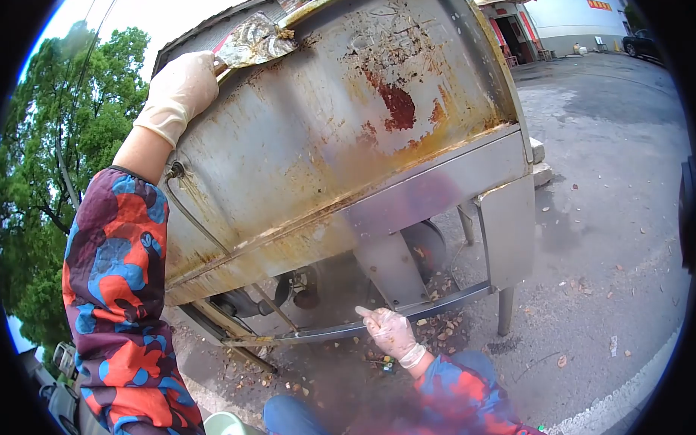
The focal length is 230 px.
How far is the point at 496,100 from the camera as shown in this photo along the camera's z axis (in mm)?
291

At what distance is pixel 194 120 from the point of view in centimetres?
35.7

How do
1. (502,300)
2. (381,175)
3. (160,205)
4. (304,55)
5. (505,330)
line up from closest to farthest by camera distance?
(160,205), (304,55), (381,175), (502,300), (505,330)

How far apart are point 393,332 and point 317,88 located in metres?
0.443

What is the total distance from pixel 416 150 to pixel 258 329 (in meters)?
1.639

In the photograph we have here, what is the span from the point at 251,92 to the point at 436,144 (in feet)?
1.078

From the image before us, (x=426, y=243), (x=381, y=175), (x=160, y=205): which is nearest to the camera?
(x=160, y=205)

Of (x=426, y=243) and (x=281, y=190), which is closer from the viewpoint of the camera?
(x=281, y=190)

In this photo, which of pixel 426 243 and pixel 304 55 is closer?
pixel 304 55

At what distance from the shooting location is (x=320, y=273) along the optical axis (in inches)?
49.18

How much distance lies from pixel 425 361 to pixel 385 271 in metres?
0.204

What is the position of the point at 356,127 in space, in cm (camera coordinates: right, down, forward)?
(1.4, -14.5, 35.1)

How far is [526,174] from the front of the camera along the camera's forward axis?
30.0 centimetres

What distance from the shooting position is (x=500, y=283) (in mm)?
448

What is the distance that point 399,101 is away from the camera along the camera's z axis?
0.320 meters

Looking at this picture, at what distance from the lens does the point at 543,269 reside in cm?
77.0

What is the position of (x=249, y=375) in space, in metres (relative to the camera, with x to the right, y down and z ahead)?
(-0.624, 1.007, 1.108)

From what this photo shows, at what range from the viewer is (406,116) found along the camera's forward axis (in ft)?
1.094

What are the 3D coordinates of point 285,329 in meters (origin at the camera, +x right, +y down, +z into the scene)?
(-0.417, 0.747, 1.359)

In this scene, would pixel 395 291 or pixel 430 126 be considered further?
pixel 395 291

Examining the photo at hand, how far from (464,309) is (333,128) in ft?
3.115

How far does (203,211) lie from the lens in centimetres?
47.1

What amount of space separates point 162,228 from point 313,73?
0.306 metres
